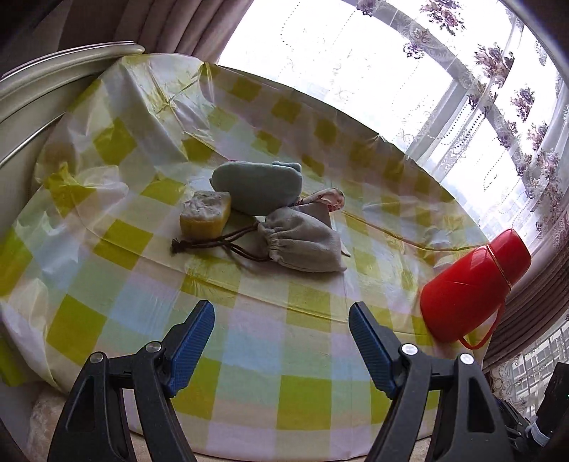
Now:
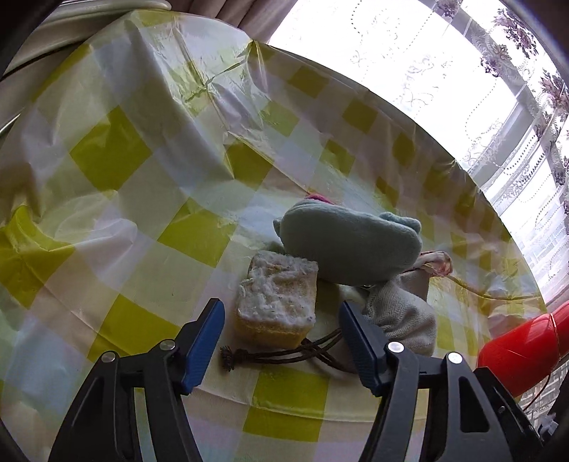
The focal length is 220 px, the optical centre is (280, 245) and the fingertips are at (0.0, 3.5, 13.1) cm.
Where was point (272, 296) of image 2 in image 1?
[200, 206]
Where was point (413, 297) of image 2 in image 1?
[303, 214]
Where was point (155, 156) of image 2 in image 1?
[139, 146]
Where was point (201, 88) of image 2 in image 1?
[166, 104]
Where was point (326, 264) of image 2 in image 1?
[240, 196]
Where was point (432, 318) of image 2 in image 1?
[324, 230]
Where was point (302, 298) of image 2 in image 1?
[217, 207]
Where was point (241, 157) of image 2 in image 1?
[193, 146]
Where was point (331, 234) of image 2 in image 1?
[238, 176]
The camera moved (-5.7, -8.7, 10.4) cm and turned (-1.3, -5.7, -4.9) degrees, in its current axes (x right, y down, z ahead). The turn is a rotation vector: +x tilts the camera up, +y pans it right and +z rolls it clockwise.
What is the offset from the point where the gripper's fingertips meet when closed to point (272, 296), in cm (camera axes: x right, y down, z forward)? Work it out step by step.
Match in image 1: (200, 206)
Lens distortion: small
Without the rotation = (200, 206) rotated by (1.3, 5.7, 4.9) degrees = (227, 196)
Disparity in y = 196 − 296 = -100 px
Pixels from centre = 196 − 245 = -49 px
Depth = (focal length × move down − pixels from centre × move ahead) / disparity = (220 × (-8.7) − (-49) × 10.4) / (-100) = (-1914 − (-509.6)) / (-100) = -1404.4 / (-100) = 14.0 cm
Right of the camera = (x − centre x) × depth / focal length = (272 − 280) × 14.0 / 220 = -0.5 cm
Down from the camera = (y − centre y) × depth / focal length = (296 − 245) × 14.0 / 220 = 3.2 cm
Offset = (right, down, depth) − fingertips = (-0.5, 3.2, 14.0) − (0.0, 3.5, 13.1) = (-0.5, -0.3, 0.9) cm
Would closing now pinch that exact spot? maybe
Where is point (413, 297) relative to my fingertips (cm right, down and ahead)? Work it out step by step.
Match in image 1: (303, 214)
Lens distortion: too large to triangulate
Depth by eye ≈ 16.1 cm
Right of the camera ≈ 11.5 cm
Down from the camera ≈ 4.5 cm
Offset = (right, down, depth) − fingertips = (11.5, 4.5, 16.1) − (0.0, 3.5, 13.1) = (11.5, 1.0, 3.0) cm
Would closing now pinch that exact spot? no
